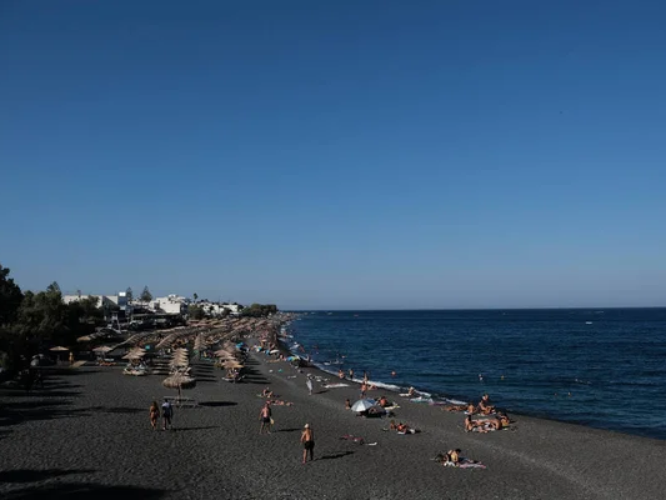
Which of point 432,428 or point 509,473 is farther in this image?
point 432,428

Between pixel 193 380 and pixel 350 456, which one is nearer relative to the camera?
pixel 350 456

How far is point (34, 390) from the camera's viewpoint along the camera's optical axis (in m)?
29.6

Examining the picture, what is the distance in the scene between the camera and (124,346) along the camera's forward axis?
62.5 metres

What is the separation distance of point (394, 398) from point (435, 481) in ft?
59.5

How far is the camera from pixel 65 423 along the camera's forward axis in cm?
2196

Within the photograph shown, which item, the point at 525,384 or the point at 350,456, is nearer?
the point at 350,456

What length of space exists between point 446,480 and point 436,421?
1034cm

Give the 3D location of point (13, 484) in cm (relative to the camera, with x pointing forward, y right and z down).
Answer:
(1441, -865, 634)

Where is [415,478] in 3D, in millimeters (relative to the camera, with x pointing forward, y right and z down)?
(16852, 2611, 7225)

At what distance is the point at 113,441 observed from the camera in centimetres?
1935

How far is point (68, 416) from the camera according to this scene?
76.2 ft

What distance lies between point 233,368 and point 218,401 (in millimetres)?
10412

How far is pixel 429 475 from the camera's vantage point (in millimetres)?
17164

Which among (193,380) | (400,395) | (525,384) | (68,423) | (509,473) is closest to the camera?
(509,473)

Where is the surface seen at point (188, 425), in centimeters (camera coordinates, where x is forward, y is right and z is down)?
(2305, -627, 761)

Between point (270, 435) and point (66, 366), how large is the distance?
27.3 meters

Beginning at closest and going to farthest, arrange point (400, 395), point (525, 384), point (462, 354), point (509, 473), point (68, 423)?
point (509, 473)
point (68, 423)
point (400, 395)
point (525, 384)
point (462, 354)

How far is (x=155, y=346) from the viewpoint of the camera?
56.1 meters

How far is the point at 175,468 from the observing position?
16.7 m

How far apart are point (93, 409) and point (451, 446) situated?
16486 mm

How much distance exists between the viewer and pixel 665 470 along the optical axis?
62.6ft

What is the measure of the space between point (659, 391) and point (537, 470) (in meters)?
26.4
